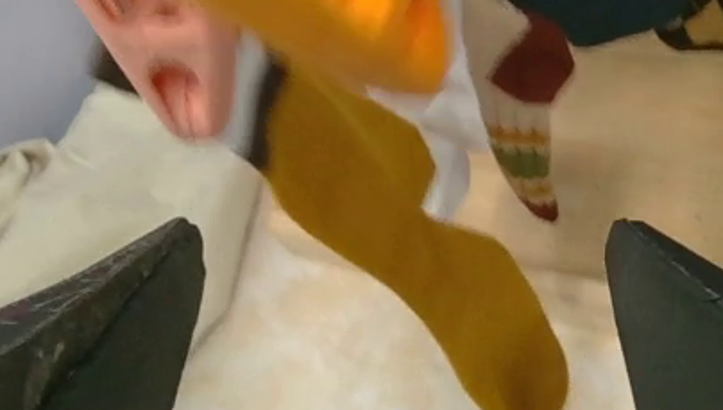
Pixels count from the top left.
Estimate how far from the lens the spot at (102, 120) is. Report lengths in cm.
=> 77.4
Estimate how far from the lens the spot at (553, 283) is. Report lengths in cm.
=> 52.4
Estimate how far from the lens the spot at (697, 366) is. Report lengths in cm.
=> 10.3
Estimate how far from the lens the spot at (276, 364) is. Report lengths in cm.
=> 59.4
